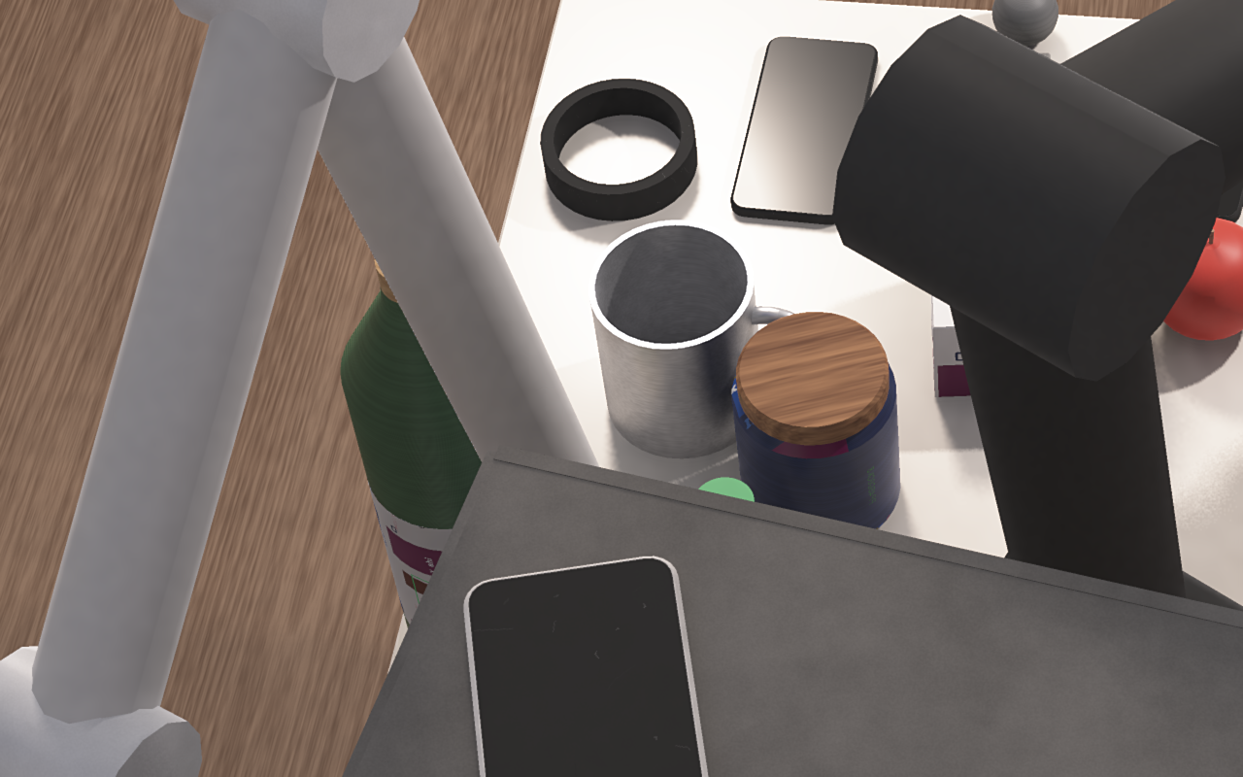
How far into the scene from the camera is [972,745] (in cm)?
107.8

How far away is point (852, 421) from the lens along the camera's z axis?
165.5cm

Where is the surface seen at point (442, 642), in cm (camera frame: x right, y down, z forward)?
(-6.3, 8.9, 112.3)

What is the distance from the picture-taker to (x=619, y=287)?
1.779 m

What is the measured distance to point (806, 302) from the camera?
1843 millimetres

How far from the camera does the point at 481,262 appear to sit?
1.265 metres

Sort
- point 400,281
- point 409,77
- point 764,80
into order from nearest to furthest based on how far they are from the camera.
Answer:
1. point 409,77
2. point 400,281
3. point 764,80

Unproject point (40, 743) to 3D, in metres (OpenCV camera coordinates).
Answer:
(-0.203, 0.124, 1.124)

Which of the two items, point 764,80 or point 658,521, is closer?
point 658,521

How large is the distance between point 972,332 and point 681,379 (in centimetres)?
51.9

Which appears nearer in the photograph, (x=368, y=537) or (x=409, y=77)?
(x=409, y=77)

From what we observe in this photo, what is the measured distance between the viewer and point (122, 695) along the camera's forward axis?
3.700 ft

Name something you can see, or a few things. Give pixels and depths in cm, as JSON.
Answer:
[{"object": "mug", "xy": [674, 306], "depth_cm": 181.4}]

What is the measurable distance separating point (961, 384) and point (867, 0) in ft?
4.030

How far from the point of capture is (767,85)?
6.354ft

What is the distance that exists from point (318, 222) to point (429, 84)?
0.185m

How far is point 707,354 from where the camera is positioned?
1.717 metres

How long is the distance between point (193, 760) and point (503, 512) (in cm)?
14.3
